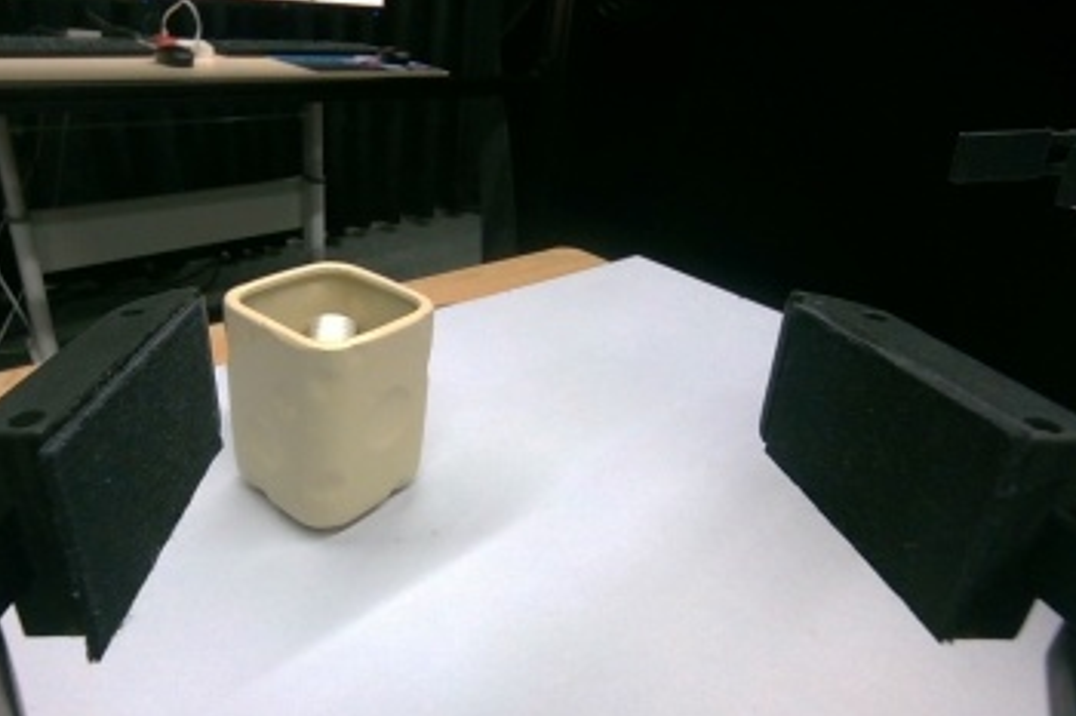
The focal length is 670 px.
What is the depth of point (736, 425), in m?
0.450
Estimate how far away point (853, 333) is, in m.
0.089
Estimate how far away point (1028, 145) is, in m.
0.323
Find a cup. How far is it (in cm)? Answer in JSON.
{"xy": [367, 388], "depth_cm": 29.8}
